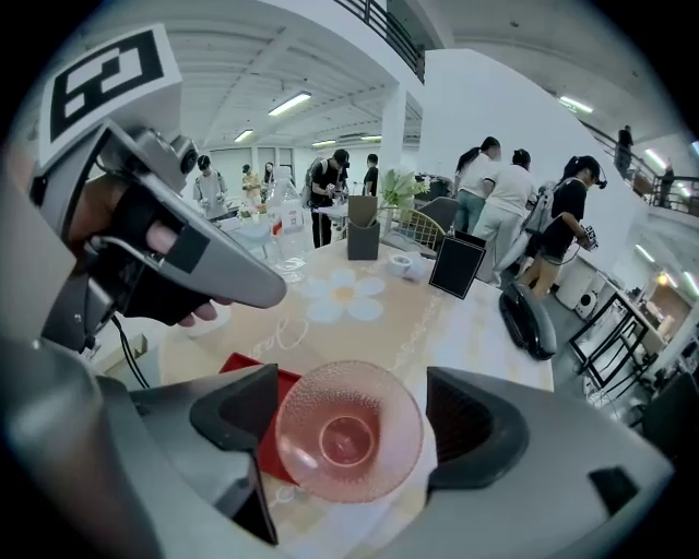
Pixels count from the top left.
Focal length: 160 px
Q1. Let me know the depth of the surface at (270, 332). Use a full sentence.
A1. The distance from the camera to the surface at (270, 332) is 23.1 centimeters.

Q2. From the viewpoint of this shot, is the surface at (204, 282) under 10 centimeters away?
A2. Yes

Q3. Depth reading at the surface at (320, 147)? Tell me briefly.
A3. The scene depth at the surface at (320, 147) is 368.5 centimeters.

